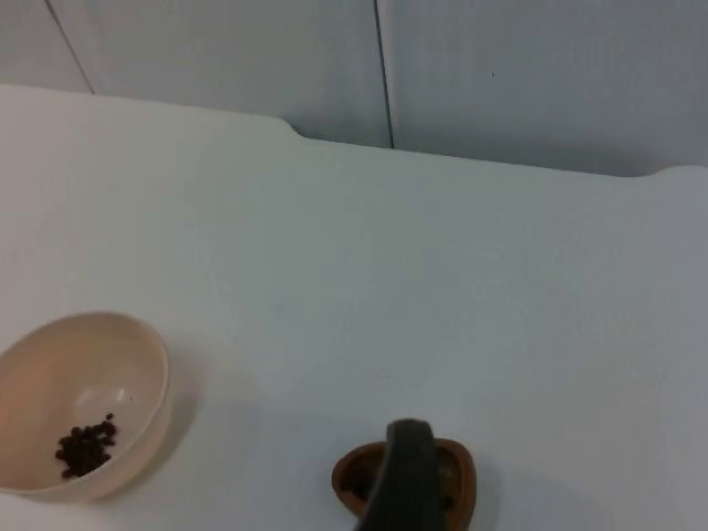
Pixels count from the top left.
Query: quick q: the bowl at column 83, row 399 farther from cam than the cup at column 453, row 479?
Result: yes
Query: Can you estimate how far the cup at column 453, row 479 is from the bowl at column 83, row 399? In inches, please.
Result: ~11.6 in
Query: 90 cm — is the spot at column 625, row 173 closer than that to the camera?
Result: yes
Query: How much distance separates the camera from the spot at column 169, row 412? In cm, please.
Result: ~47.4 cm
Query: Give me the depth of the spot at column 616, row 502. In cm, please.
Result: ~43.1 cm
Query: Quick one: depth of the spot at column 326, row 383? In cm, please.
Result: ~52.2 cm
